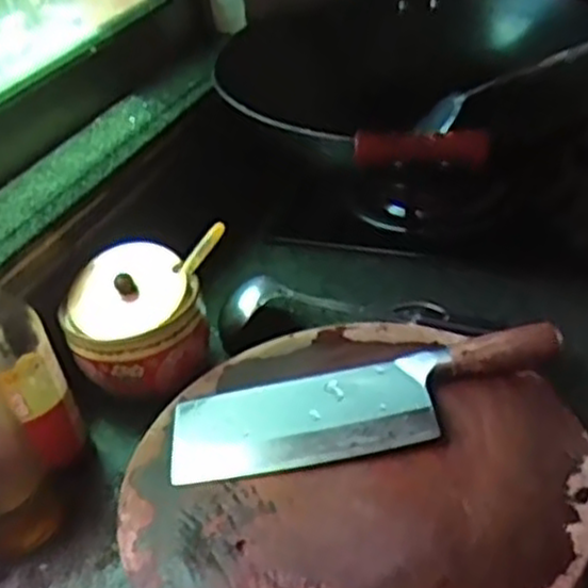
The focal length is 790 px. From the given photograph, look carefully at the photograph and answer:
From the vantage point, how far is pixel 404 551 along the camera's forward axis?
0.507 m

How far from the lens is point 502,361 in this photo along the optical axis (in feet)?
2.057

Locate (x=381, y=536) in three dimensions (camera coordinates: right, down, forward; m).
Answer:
(0.059, 0.164, 0.519)

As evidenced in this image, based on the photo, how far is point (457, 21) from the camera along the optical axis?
1.068m

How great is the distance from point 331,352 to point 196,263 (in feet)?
0.478

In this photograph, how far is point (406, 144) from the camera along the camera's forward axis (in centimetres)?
65.3

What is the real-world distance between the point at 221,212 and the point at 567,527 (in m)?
0.520

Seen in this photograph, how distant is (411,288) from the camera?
2.768 feet

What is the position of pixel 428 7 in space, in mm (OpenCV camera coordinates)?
(183, -385, 1078)

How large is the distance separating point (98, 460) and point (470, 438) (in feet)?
1.052

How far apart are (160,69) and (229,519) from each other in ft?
2.531

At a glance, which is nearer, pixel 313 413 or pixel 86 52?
pixel 313 413

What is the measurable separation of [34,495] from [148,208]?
33.0 centimetres

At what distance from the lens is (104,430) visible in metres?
0.701

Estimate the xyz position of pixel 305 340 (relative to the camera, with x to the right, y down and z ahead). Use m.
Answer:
(0.010, 0.042, 0.709)

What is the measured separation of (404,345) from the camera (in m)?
0.682

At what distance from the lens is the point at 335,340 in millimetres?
706

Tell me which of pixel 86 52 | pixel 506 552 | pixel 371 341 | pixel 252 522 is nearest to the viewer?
pixel 506 552

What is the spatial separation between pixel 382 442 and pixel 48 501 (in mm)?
272

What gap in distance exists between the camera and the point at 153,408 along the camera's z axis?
2.315 ft

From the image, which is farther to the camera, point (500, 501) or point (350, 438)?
point (350, 438)

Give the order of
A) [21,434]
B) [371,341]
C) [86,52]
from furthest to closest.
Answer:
[86,52] > [371,341] > [21,434]
